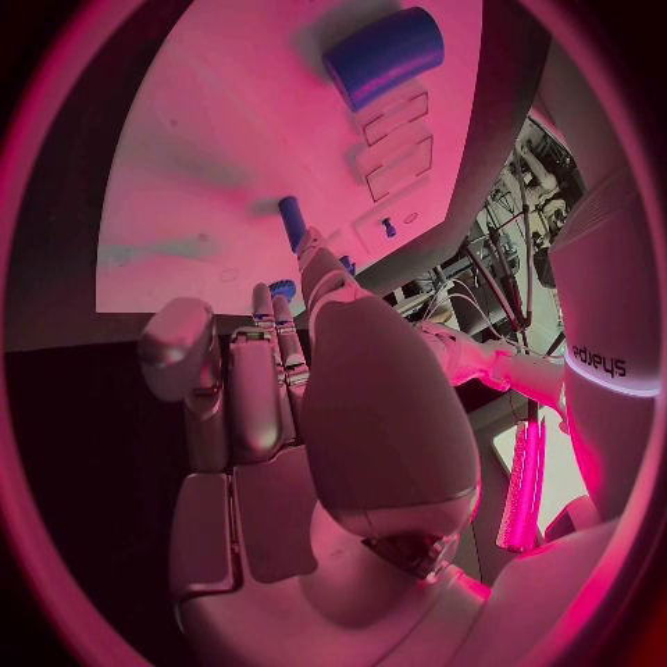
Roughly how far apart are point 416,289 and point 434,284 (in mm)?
245

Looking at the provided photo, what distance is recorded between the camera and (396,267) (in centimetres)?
46.4

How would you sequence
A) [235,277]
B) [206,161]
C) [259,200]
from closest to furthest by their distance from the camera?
[206,161], [259,200], [235,277]

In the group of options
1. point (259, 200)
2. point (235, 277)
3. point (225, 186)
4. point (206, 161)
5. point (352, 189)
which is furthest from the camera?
point (235, 277)

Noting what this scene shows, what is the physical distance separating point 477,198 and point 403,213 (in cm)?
21.5

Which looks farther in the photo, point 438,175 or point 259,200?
point 438,175

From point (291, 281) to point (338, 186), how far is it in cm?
15.3

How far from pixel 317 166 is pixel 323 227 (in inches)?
3.01

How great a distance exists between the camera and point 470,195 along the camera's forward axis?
0.832 ft

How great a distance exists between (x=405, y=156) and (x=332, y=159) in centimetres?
6.3

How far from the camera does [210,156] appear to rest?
3.34 inches

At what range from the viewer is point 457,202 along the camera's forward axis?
0.864 feet

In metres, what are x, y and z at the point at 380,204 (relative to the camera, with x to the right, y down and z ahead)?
(0.062, -0.124, 0.203)

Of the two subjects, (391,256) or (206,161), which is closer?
(206,161)

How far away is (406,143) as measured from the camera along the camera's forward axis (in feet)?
0.378

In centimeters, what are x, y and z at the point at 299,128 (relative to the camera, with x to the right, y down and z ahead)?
(-2.0, -10.9, 9.6)

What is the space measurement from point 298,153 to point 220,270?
13.4cm

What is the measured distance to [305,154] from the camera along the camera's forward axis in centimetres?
11.7

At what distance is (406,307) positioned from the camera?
155.3cm

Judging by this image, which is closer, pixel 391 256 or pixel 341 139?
pixel 341 139

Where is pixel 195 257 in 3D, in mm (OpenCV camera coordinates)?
(-131, -59, 151)

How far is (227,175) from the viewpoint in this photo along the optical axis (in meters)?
0.103

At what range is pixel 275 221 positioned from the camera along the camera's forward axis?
167mm
